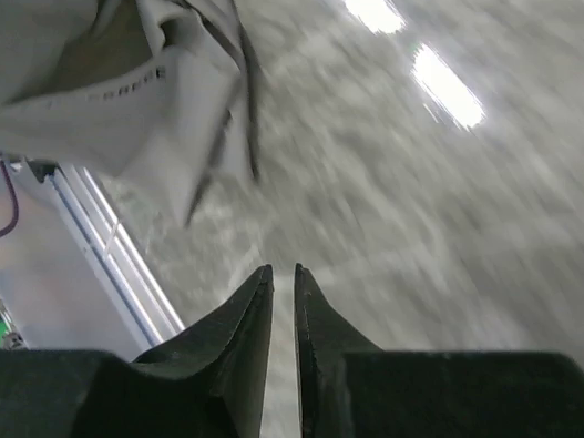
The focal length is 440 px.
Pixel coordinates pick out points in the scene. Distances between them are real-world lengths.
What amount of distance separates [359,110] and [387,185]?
1.37 inches

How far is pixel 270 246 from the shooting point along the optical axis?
0.828 ft

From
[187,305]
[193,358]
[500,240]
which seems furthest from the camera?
[187,305]

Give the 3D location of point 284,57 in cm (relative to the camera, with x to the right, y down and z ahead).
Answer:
(-0.4, -7.7, 20.8)

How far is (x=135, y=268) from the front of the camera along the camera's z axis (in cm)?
37.6

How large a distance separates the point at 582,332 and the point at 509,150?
0.232 feet

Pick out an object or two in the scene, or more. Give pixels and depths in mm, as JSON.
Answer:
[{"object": "table", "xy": [467, 214], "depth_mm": 170}]

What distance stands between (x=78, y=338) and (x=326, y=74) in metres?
0.490

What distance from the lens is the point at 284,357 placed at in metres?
0.274

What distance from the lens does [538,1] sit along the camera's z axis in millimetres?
135

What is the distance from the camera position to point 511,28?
0.142m

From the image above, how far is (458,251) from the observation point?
17.7 centimetres

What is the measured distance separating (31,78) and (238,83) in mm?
96

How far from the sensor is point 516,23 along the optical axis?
0.141 metres

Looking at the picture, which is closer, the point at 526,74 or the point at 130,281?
the point at 526,74

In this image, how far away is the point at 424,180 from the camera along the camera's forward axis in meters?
0.178

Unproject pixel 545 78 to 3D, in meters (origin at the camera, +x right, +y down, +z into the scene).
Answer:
(0.083, -0.046, 0.140)

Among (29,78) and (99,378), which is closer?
(99,378)
